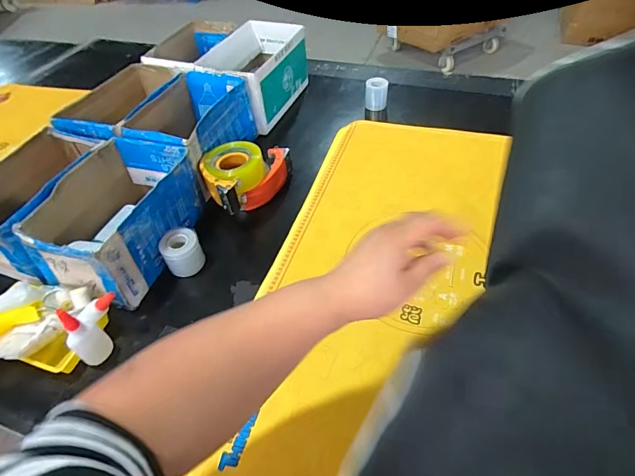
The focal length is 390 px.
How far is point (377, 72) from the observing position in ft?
4.06

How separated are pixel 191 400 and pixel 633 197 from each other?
1.925 ft

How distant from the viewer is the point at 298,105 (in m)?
1.14

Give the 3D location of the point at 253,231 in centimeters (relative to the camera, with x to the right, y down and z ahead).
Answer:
(-13.2, -1.4, 80.8)

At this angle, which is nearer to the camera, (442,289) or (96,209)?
(442,289)

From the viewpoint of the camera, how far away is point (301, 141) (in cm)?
105.2

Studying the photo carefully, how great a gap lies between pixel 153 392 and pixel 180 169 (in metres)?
0.50

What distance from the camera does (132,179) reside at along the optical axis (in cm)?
83.3

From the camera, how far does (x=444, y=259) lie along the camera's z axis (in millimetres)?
371

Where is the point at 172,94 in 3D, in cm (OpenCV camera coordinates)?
(-33.9, -33.6, 91.6)

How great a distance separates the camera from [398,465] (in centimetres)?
38.1

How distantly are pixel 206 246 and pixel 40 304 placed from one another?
0.28 metres

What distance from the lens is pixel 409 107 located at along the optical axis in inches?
42.03

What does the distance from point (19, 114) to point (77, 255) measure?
76.8 cm

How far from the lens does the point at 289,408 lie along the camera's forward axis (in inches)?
19.80

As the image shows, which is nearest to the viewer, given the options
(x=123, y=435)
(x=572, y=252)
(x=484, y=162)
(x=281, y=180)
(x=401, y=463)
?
(x=123, y=435)

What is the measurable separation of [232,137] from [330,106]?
14.21 inches

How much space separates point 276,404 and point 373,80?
0.89m

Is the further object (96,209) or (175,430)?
(96,209)

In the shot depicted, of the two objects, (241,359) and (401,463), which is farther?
(401,463)

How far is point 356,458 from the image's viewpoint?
0.35 metres

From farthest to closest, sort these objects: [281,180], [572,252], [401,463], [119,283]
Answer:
[281,180] → [119,283] → [572,252] → [401,463]

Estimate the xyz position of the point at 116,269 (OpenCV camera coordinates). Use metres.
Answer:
(-0.312, 0.048, 0.609)
